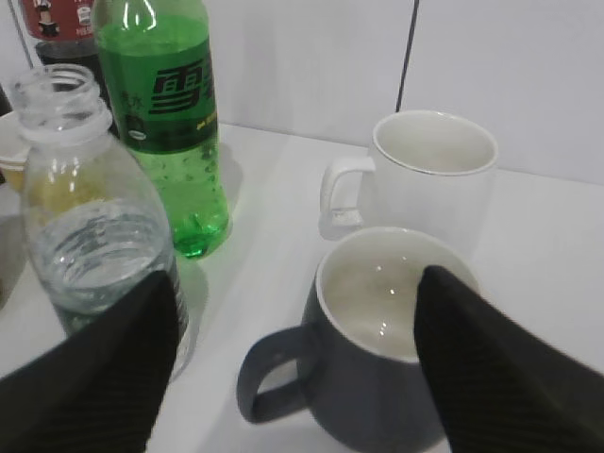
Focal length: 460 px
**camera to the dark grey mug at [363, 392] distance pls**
19.7 centimetres

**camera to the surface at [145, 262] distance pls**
20.4 centimetres

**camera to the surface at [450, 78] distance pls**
39.5 centimetres

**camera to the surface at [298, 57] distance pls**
42.0 centimetres

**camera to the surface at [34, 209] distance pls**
17.9 centimetres

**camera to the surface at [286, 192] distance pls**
39.6 centimetres

